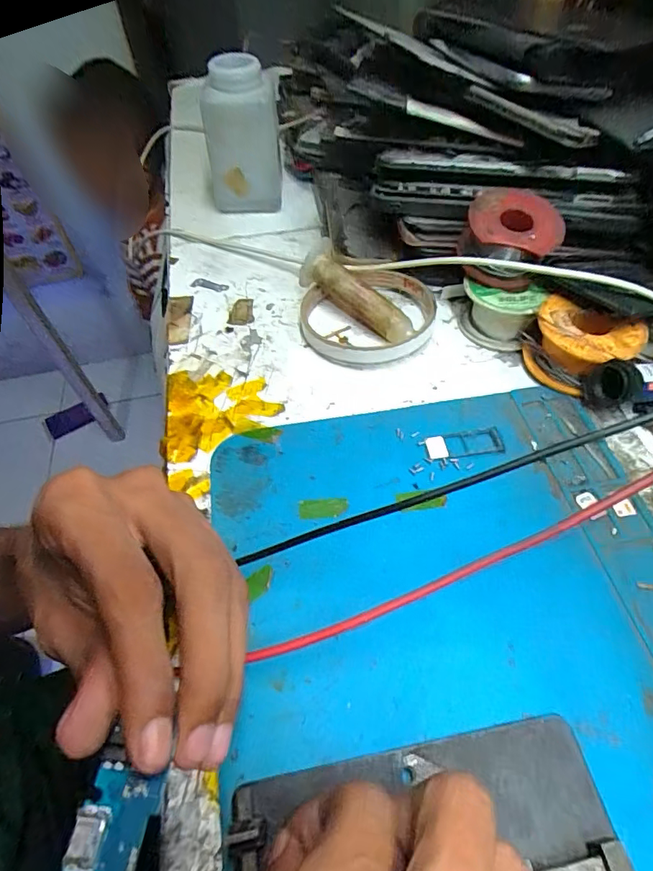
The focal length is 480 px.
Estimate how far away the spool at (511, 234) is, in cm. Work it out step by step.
Edges: (458, 240), (564, 240)
Actual size ≈ 6.1 cm
Apparent size = 564 − 458 = 106 px
Depth = focal length × actual size ÷ apparent size = 480 × 6.1 ÷ 106 = 27.6 cm
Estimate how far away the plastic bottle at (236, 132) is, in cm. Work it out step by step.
Edges: (233, 52), (248, 213)
Actual size ≈ 12.1 cm
Apparent size = √((248 − 233)² + (213 − 52)²) = 162 px
Depth = focal length × actual size ÷ apparent size = 480 × 12.1 ÷ 162 = 35.9 cm
